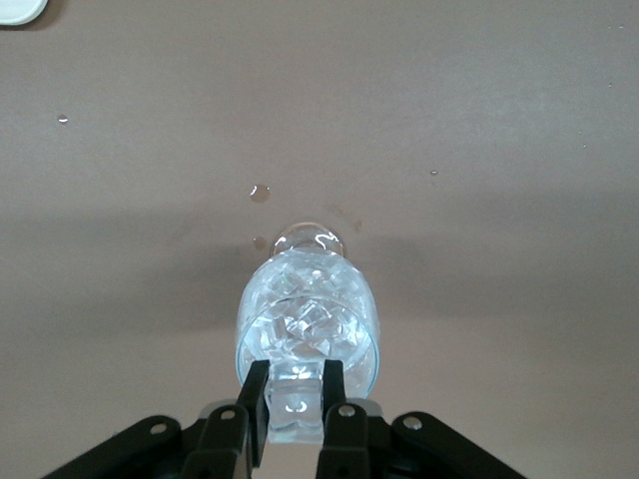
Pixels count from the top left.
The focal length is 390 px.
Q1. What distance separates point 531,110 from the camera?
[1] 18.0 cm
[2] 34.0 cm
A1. 2

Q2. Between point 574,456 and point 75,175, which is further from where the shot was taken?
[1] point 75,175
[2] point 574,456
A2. 2

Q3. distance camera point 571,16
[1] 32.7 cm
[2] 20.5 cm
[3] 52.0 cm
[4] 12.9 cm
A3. 1

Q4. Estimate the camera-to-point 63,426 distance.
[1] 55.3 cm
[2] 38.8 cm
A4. 2

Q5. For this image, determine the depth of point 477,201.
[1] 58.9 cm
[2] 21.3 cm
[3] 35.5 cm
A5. 3

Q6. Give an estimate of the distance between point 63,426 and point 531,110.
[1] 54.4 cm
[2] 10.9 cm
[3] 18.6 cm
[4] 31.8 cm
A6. 1

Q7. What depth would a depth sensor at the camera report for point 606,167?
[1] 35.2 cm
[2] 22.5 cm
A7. 1

